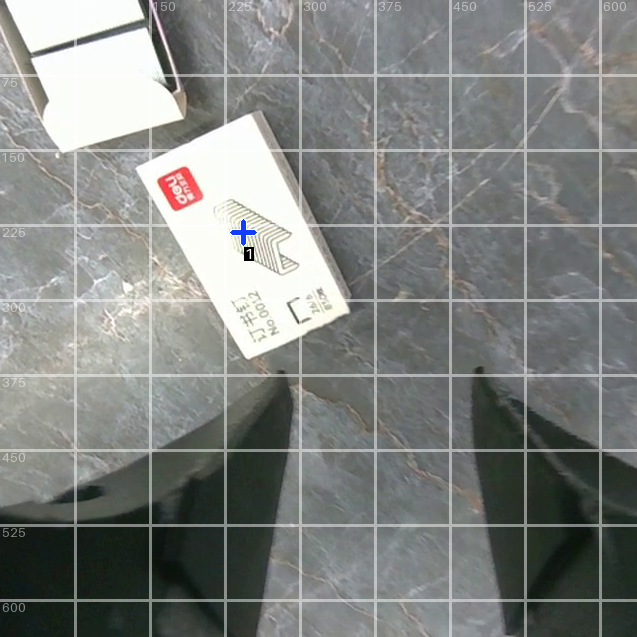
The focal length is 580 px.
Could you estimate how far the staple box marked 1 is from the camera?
Maybe 0.138 m.
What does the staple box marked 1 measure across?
roughly 0.032 m
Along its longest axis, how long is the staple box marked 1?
Roughly 0.053 m at its longest.
